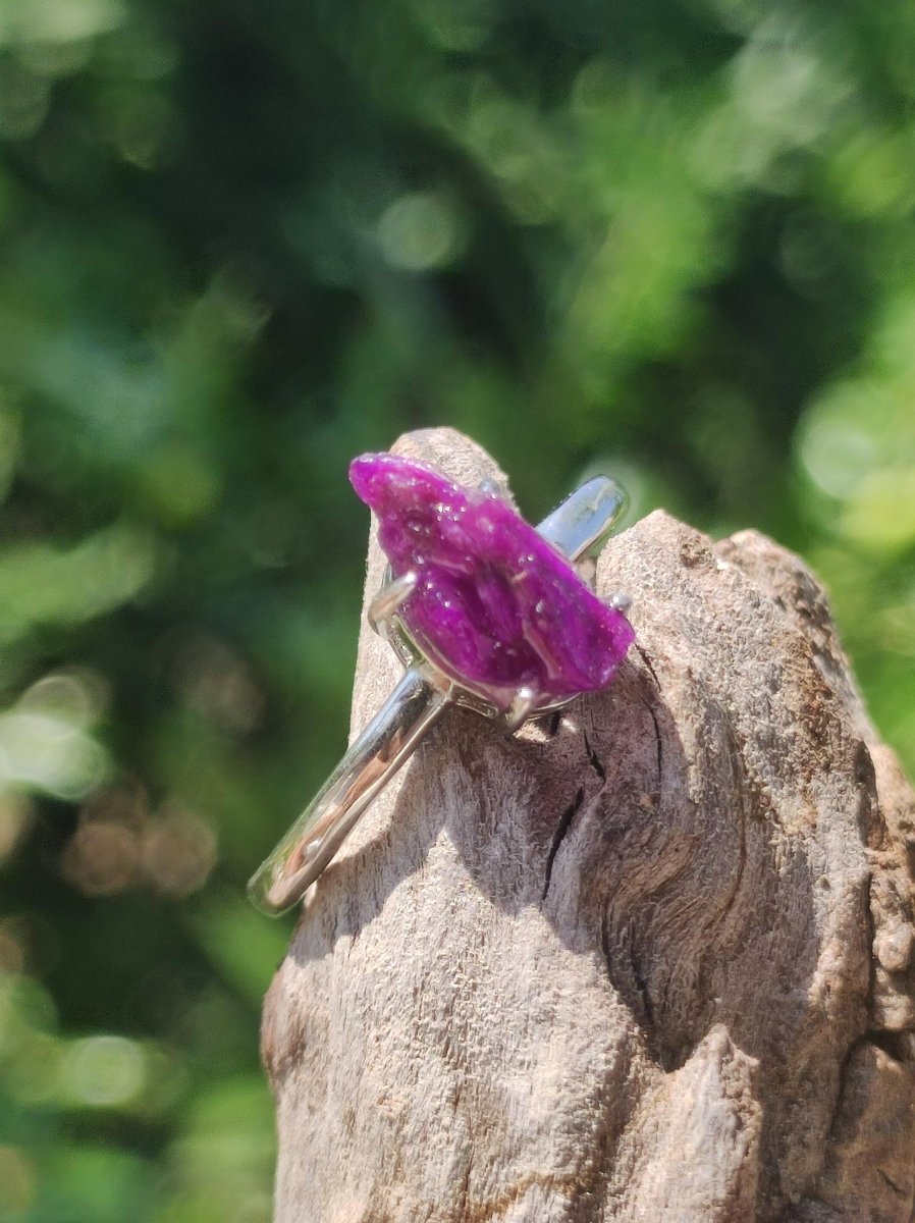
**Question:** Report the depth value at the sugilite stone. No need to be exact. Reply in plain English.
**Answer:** By my estimate, the sugilite stone is 7 cm from the camera.

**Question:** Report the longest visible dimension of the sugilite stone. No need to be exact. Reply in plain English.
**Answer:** At its longest, the sugilite stone measures roughly 1 cm.

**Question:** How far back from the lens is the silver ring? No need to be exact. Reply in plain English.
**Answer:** The z-distance from the camera to the silver ring is 7 cm.

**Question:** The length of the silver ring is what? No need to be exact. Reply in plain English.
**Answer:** In real life, the silver ring is about 2 cm long.

